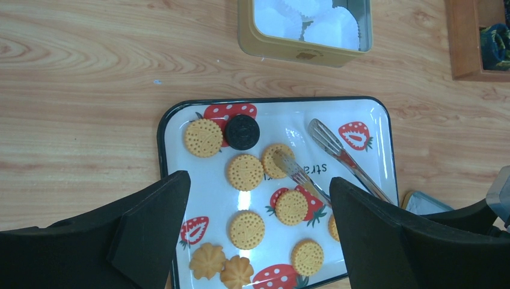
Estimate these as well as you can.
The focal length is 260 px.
what's the x/y/z offset of the golden cookie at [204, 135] from the fingertips in meters? camera axes: x right, y down, z forward
(-0.067, -0.033, 0.170)
